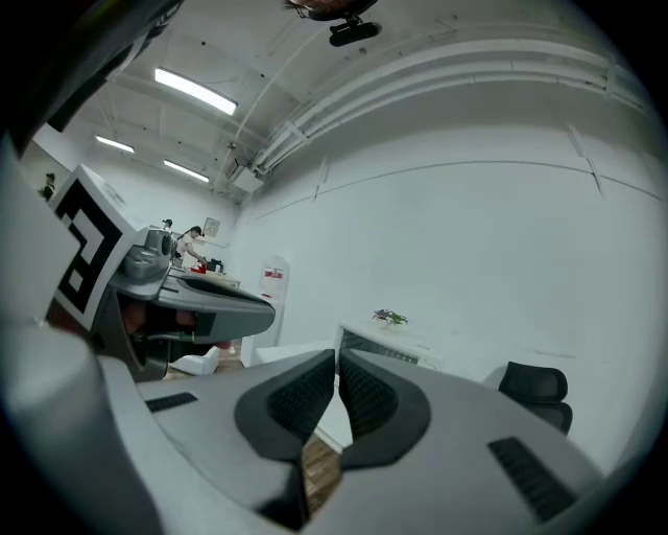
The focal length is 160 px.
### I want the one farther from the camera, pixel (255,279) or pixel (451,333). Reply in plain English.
Pixel (255,279) is the more distant one.

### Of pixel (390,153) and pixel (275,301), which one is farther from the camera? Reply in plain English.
Pixel (275,301) is deeper.

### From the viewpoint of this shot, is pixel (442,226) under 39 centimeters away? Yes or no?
no

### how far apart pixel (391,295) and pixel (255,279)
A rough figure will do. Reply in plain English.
215 centimeters

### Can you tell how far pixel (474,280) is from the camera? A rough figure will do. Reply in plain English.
Looks like 68 centimeters.

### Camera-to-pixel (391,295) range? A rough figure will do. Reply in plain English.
It's roughly 97 centimeters from the lens.

